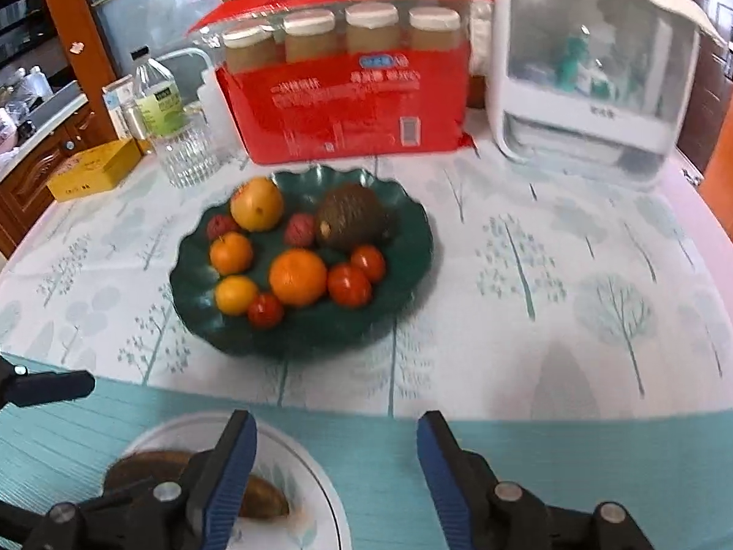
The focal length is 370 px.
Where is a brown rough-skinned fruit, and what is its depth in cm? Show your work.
Pixel: (350, 218)
Edges: (315, 229), (382, 205)
Size in the image = √((382 − 315)² + (229 − 205)²) = 71 px
Physical size ≈ 5.9 cm
Distance = focal length × physical size ÷ size in the image = 370 × 5.9 ÷ 71 = 30.7 cm
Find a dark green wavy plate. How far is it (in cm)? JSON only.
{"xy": [316, 329], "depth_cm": 29.0}
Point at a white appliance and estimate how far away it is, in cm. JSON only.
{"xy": [574, 44], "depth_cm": 26.3}
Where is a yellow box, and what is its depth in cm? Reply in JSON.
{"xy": [98, 169], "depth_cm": 48.8}
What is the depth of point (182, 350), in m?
0.307
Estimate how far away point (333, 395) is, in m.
0.265
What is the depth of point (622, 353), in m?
0.244
